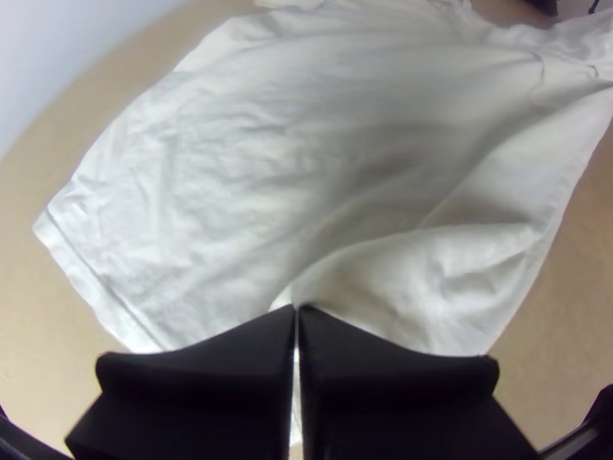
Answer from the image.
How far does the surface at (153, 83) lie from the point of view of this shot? 23.3cm.
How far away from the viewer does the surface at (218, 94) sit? 21.8cm.
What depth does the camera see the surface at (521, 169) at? 17.3cm.
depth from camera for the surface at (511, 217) 16.0cm.
